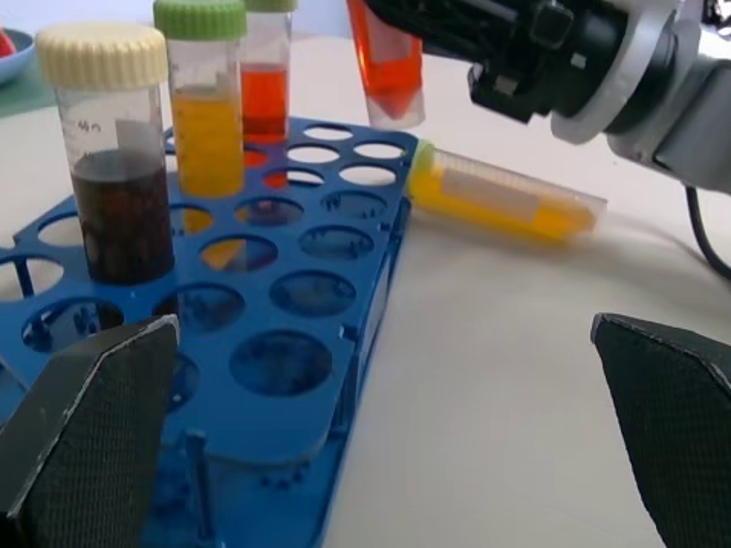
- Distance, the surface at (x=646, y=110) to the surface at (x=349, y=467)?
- approx 0.196 m
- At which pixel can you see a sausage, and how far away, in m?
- I'd need a view that shows the sausage, and this one doesn't.
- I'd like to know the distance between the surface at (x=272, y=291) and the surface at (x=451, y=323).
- Just about 0.097 m.
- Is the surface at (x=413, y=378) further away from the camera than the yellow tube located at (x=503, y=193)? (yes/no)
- no
